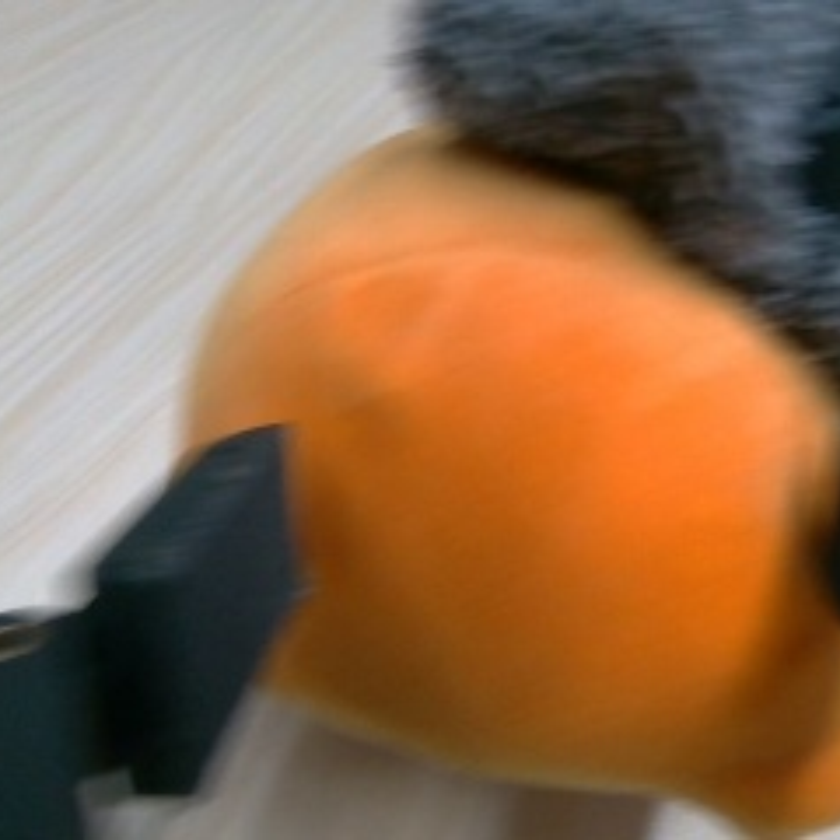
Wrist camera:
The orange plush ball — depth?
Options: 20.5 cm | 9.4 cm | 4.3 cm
9.4 cm
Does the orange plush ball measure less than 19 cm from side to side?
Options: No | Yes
Yes
